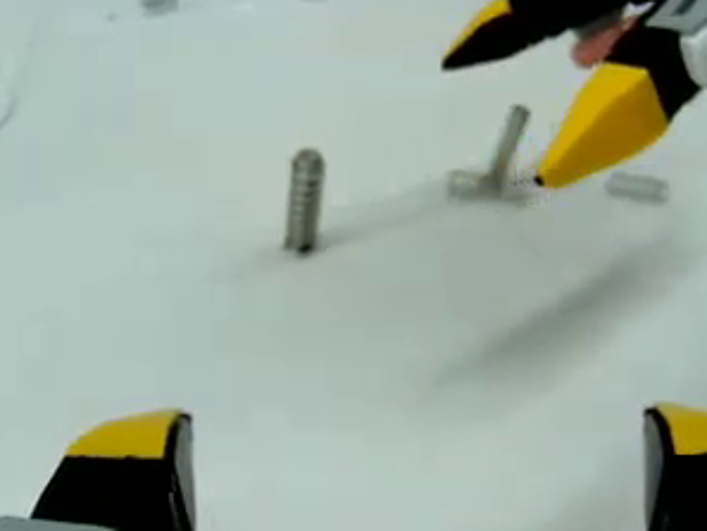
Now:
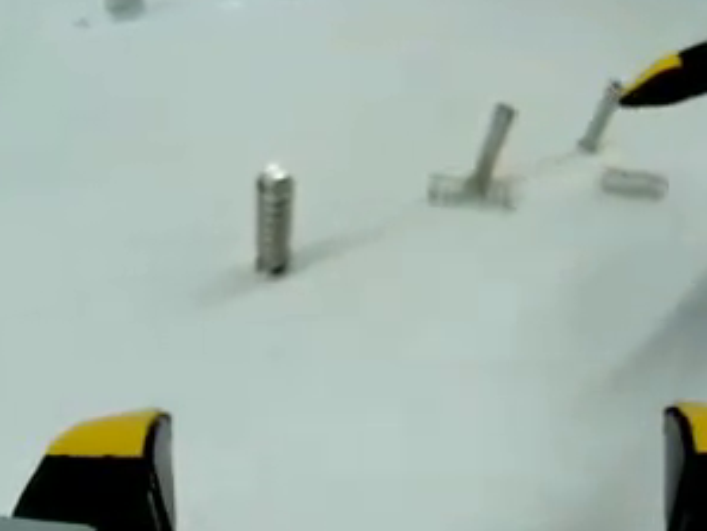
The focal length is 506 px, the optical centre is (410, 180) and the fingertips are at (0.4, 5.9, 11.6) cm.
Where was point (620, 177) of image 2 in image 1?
[625, 180]
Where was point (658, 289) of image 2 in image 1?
[660, 285]
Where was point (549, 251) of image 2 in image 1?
[559, 247]
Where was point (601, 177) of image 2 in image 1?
[608, 180]
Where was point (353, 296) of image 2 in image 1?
[374, 278]
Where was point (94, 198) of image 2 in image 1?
[124, 180]
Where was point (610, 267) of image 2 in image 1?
[616, 263]
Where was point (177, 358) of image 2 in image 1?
[198, 340]
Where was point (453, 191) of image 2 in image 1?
[470, 187]
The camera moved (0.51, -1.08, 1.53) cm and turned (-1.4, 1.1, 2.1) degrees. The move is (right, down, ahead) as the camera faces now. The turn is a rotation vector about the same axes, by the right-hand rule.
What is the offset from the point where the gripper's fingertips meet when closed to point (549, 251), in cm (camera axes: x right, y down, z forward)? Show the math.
Same point in image 1: (559, 247)
Lens distortion: small
With the camera's turn undone = (559, 247) rotated by (1.4, -1.1, -2.1) degrees = (550, 229)
Shift in y = 229 - 251 = -22 px
Pixels from centre = 229 - 180 = 49 px
Depth = (focal length · move down - pixels from centre · move ahead) / shift = (506 · (-1.08) - 49 · 1.53) / (-22) = (-546.48 - 74.97) / (-22) = -621.45 / (-22) = 28.2 cm
Right of the camera ≈ 8.0 cm
Down from the camera ≈ 4.1 cm
Offset = (right, down, depth) - fingertips = (8.0, 4.1, 28.2) - (0.4, 5.9, 11.6) = (7.6, -1.8, 16.6) cm
Between the fingers? no
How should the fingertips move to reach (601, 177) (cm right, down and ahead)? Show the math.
Same point in image 1: (608, 180)
Lens distortion: small
With the camera's turn undone = (608, 180) rotated by (1.4, -1.1, -2.1) degrees = (597, 161)
Shift in y = 161 - 177 = -16 px
Pixels from centre = 161 - 180 = -19 px
Depth = (focal length · move down - pixels from centre · move ahead) / shift = (506 · (-1.08) - (-19) · 1.53) / (-16) = (-546.48 - (-29.07)) / (-16) = -517.41 / (-16) = 32.3 cm
Right of the camera ≈ 12.8 cm
Down from the camera ≈ -0.2 cm
Offset = (right, down, depth) - fingertips = (12.8, -0.2, 32.3) - (0.4, 5.9, 11.6) = (12.4, -6.1, 20.7) cm
Between the fingers? no
